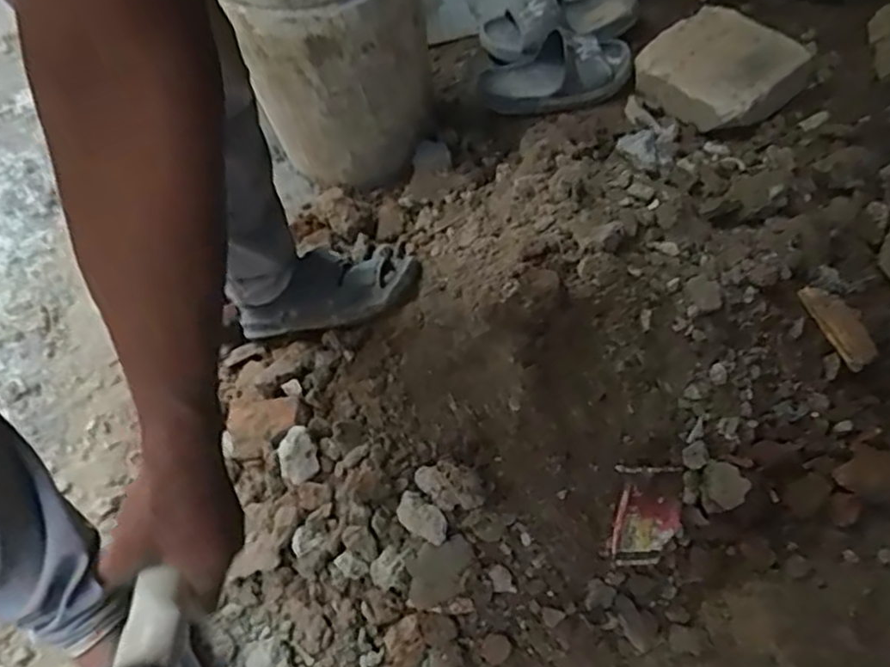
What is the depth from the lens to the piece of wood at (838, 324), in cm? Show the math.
Edges: (804, 287), (863, 368)
Real size parallel to the image plane ≈ 11.9 cm
Size in the image = √((863 - 804)² + (368 - 287)²) = 100 px
Focal length ≈ 680 px
Depth = focal length × real size / size in the image = 680 × 11.9 / 100 = 80.9 cm
